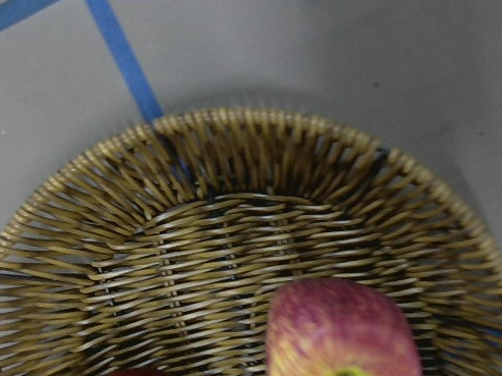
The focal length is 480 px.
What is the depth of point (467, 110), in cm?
21.9
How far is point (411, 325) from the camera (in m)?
0.24
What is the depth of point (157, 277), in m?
0.24
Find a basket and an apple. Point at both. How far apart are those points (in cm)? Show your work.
Basket: pixel (148, 256), depth ≈ 23.8 cm
Apple: pixel (344, 372), depth ≈ 17.7 cm
Offset across the image ≈ 10.2 cm
Depth offset = 23.8 - 17.7 = 6.1 cm
Distance = sqrt(offset across the image^2 + depth offset^2) = sqrt(10.2^2 + 6.1^2) = 11.9 cm
